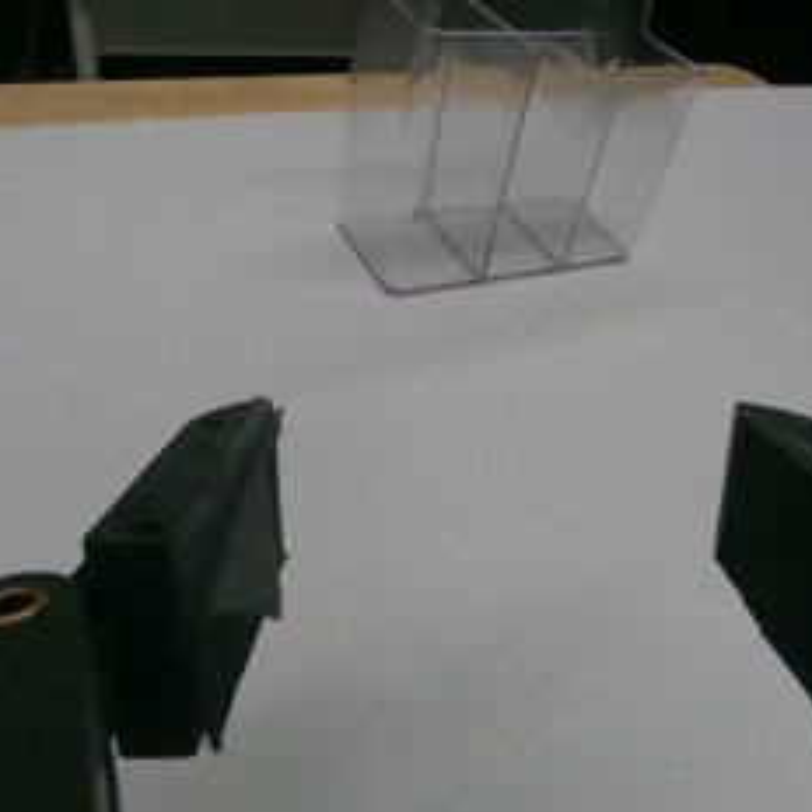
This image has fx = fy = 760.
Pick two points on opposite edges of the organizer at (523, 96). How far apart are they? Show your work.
Real size ≈ 13.3 cm
Edges: (348, 147), (673, 147)
Apparent size = 673 − 348 = 325 px
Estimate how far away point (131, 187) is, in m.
0.33
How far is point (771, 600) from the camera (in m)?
0.09
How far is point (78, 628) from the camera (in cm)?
6.4
